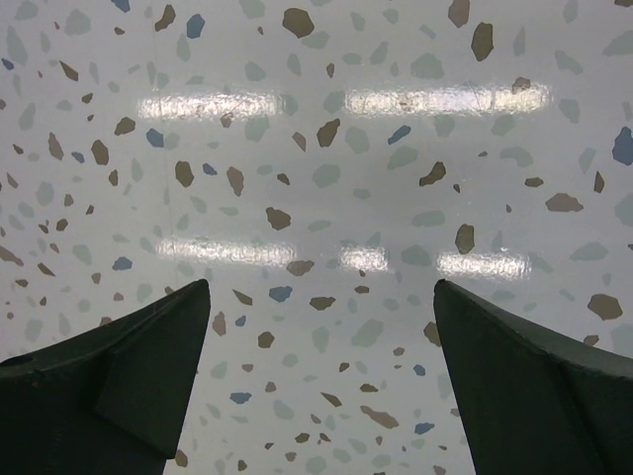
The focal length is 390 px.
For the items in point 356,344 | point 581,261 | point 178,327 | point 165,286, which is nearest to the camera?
point 178,327

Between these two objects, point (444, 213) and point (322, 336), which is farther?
point (322, 336)

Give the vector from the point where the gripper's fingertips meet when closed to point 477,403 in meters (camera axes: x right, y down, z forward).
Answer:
(0.044, 0.027, -0.041)

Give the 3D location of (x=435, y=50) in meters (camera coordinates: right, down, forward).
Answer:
(0.067, -0.115, 0.232)

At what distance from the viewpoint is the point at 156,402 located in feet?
0.34

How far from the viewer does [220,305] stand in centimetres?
30.4

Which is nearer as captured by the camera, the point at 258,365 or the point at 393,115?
the point at 393,115

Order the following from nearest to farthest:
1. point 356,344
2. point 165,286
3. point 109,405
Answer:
point 109,405 < point 356,344 < point 165,286

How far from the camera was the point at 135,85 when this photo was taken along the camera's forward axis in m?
0.28

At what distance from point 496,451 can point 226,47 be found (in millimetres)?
265

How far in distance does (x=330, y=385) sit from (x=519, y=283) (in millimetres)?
157

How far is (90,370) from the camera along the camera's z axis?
0.07m

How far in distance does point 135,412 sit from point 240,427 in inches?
10.49

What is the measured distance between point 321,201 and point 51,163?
0.22 meters

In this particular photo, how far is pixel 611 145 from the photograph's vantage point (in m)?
0.23

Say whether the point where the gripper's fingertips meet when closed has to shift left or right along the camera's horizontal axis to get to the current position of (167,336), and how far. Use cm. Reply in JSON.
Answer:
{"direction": "left", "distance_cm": 4.3}

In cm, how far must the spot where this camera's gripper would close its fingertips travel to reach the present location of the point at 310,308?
14.3

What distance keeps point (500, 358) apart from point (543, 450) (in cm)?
2.2

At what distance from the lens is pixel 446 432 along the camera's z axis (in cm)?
29.1

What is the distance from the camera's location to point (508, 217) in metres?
0.25

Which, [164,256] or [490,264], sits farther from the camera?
[164,256]

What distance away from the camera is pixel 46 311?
34.2cm

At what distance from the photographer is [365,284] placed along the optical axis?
0.905 feet

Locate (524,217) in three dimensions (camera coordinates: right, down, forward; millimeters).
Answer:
(126, -17, 244)

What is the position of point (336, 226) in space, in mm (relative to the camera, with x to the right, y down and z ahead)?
(9, -12, 270)

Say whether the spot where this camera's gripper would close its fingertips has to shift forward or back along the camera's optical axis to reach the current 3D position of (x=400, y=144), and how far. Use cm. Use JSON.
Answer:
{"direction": "forward", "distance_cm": 9.9}

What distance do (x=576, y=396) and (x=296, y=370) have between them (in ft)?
0.85
